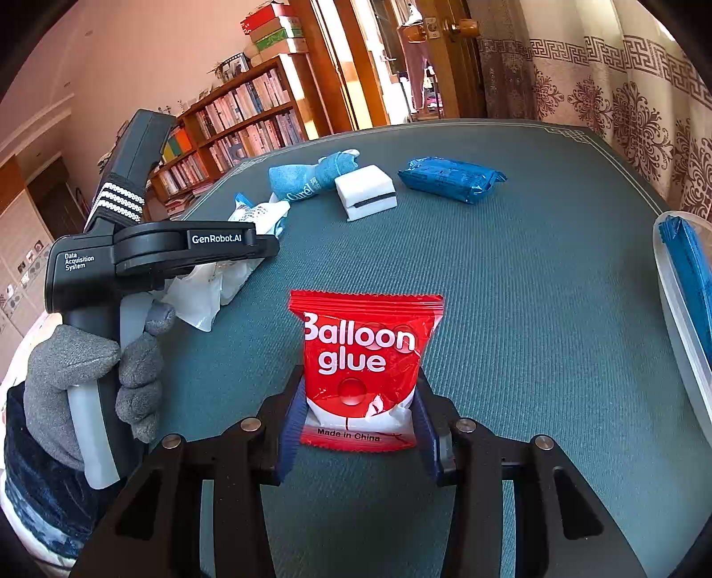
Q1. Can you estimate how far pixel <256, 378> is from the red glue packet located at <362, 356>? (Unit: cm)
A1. 9.3

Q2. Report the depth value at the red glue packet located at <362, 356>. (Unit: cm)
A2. 9.4

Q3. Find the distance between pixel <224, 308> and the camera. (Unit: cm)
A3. 21.0

